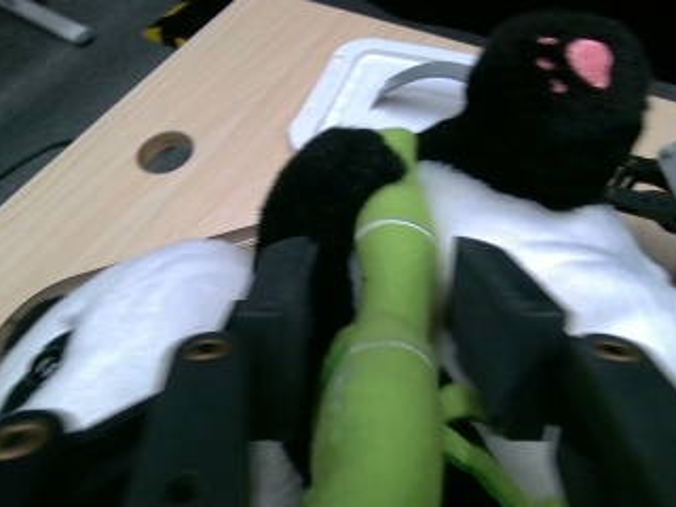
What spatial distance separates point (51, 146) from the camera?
1.316 metres

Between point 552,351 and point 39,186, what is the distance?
1.402ft

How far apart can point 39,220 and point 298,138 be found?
217 mm

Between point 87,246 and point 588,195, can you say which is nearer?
point 588,195

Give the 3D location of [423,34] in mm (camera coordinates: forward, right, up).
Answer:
(461, 87, 221)

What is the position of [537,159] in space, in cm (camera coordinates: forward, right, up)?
(14.4, 6.3, 3.0)

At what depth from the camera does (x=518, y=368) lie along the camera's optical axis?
7.6cm

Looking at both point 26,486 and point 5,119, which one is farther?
point 5,119

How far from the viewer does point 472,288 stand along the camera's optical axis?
0.092 m

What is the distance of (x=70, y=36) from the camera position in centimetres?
154.4

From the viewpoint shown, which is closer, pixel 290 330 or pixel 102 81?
pixel 290 330

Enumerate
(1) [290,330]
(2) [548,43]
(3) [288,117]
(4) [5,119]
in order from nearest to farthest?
(1) [290,330] < (2) [548,43] < (3) [288,117] < (4) [5,119]

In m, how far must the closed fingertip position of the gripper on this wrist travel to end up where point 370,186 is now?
0.025

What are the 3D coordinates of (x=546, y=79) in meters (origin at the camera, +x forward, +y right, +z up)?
(0.142, 0.065, 0.055)

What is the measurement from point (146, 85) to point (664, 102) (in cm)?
47.2

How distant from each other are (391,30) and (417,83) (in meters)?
0.092

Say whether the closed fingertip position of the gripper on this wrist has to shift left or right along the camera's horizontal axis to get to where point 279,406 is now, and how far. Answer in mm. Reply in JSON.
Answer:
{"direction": "left", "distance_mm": 21}

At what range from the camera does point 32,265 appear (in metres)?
0.343

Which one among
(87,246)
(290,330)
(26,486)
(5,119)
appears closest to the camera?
(26,486)

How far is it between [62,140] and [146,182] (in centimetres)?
117.5

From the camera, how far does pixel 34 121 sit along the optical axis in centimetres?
137.5

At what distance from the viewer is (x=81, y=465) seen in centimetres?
6.2

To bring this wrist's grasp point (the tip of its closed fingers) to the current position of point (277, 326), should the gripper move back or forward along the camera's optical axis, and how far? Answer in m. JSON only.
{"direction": "back", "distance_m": 0.035}

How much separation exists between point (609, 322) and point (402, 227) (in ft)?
0.211

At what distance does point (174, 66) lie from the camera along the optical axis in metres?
0.459

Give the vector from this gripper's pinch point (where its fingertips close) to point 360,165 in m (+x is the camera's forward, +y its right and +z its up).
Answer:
(0.019, -0.005, 0.027)

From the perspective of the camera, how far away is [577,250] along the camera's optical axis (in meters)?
0.136
